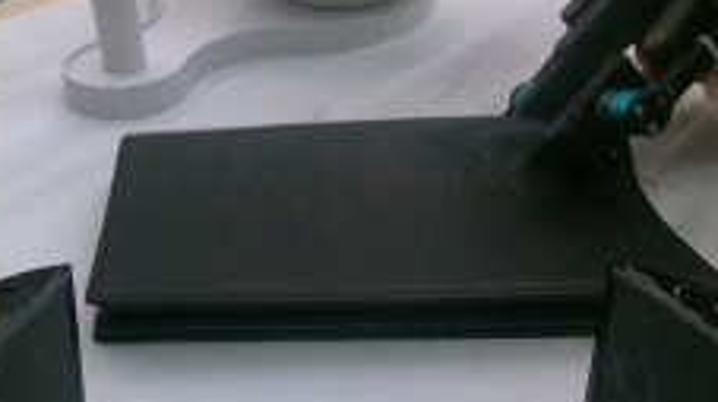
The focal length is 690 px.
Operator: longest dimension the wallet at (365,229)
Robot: 184 mm end to end.
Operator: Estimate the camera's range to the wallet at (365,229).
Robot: 222 mm from the camera.
